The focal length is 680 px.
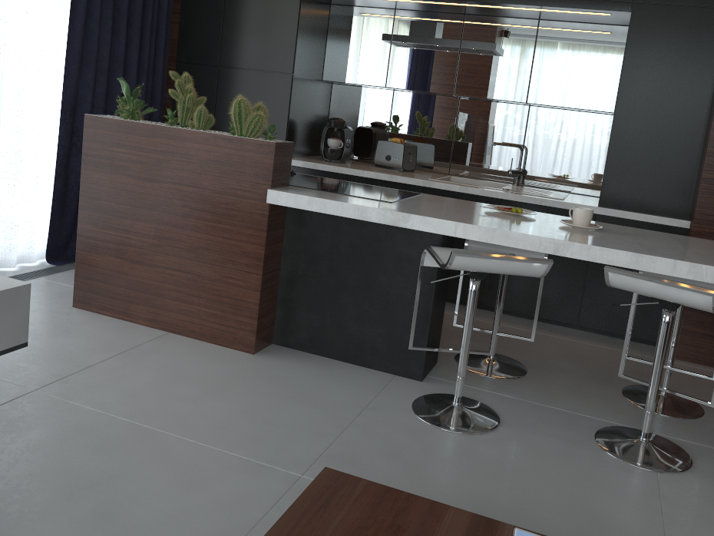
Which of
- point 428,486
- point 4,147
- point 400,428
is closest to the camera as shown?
point 428,486

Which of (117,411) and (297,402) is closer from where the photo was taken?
(117,411)

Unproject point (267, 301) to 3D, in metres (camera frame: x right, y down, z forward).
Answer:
(-0.41, 0.15, 3.14)

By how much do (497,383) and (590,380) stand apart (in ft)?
1.70

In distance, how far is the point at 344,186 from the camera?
3.34 meters

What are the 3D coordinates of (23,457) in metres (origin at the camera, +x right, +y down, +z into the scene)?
(-1.00, 0.56, 2.11)

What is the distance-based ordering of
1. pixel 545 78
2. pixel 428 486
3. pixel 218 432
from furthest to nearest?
pixel 545 78 > pixel 218 432 > pixel 428 486

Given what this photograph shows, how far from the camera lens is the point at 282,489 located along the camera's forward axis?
82.9 inches

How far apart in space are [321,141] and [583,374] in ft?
7.71

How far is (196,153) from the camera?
3.05 metres

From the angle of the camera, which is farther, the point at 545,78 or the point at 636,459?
the point at 545,78

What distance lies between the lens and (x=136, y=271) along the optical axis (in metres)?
3.28

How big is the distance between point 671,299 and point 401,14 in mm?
3035

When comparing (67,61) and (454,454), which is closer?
(454,454)

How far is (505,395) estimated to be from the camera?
3009mm

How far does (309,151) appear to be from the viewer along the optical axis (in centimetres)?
493

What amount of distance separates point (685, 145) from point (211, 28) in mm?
3135

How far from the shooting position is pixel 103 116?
10.6ft

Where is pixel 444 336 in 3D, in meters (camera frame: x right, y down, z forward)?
(0.47, 0.37, 3.69)

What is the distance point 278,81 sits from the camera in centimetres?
449

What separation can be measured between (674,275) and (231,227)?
182 centimetres

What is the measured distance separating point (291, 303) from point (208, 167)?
0.73 m

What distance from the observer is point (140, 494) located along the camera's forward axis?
6.57ft
